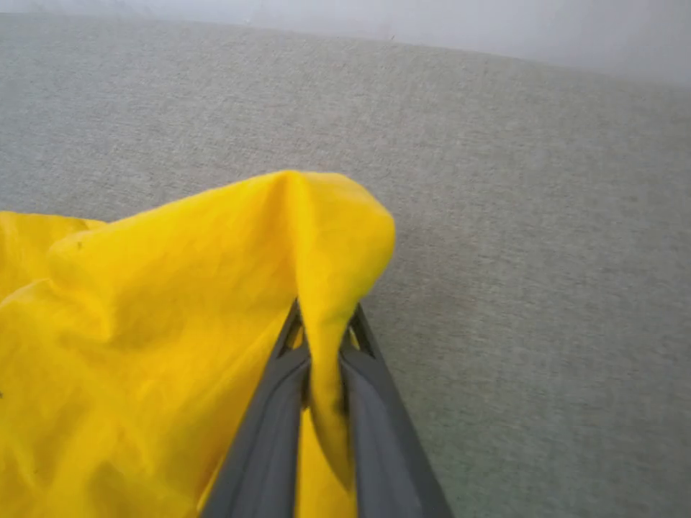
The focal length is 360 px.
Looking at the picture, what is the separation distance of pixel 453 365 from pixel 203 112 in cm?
21.7

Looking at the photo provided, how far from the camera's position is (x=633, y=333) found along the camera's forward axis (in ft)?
0.519

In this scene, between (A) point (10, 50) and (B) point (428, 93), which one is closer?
(B) point (428, 93)

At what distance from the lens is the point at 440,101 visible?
0.233 meters

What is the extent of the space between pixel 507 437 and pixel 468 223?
0.322ft

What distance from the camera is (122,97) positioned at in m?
0.247

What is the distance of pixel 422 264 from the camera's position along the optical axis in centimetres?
17.4

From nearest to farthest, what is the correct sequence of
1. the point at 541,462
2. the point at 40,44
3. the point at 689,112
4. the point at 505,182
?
the point at 541,462 → the point at 505,182 → the point at 689,112 → the point at 40,44

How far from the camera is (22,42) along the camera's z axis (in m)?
0.312

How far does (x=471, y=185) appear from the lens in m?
0.197

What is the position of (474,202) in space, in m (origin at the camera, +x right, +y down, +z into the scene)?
(0.068, -0.030, 0.191)

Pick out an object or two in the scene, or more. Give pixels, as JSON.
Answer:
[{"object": "garment", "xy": [120, 323]}]

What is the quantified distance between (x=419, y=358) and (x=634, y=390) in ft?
0.288

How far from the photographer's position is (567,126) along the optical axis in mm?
221

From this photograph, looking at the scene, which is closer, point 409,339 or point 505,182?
point 409,339

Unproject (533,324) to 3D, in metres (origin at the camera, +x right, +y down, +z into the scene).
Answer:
(0.082, 0.029, 0.160)

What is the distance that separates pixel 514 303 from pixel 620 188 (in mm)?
98

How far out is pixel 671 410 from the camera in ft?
0.473
